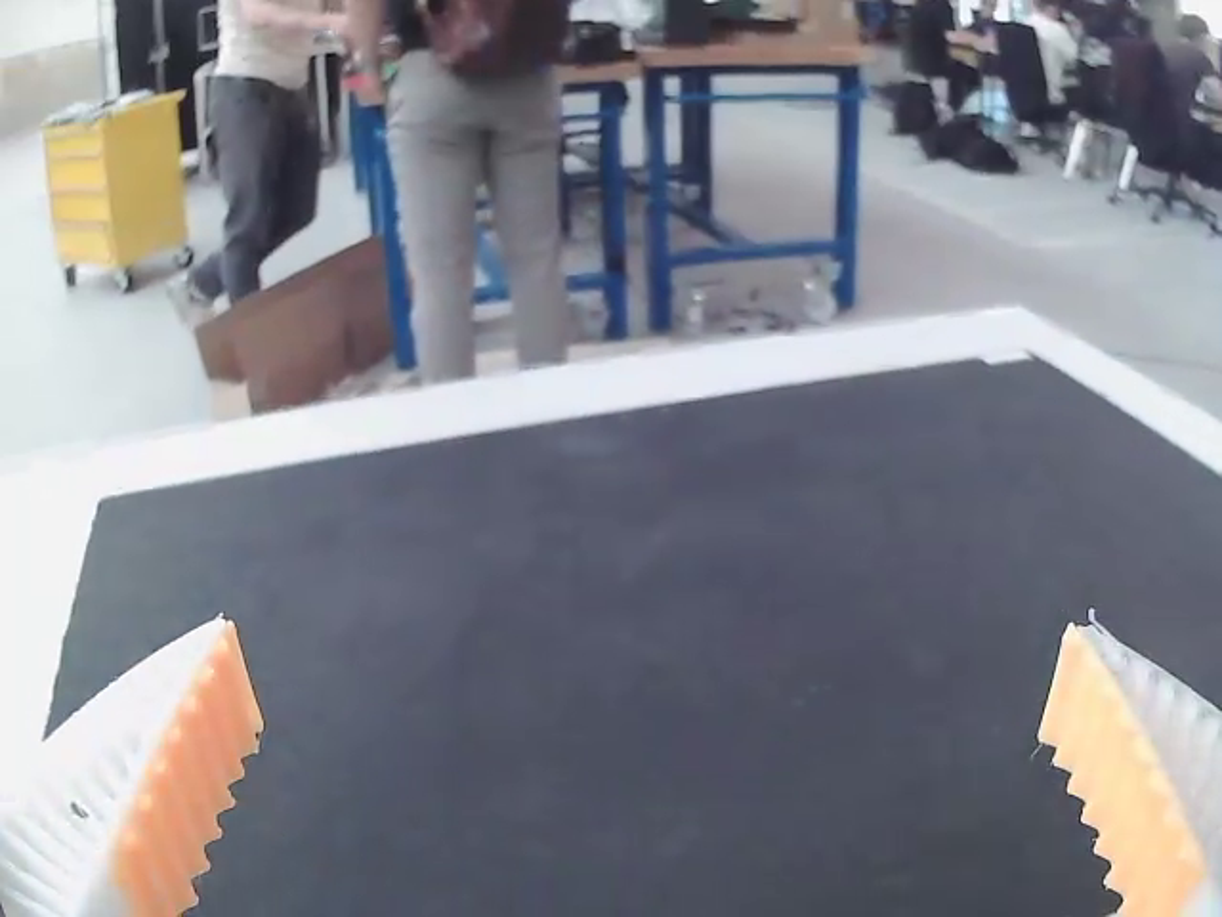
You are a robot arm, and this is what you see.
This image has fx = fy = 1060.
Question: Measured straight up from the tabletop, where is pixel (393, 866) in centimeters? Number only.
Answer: 0.0

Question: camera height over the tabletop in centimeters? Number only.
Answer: 39.6

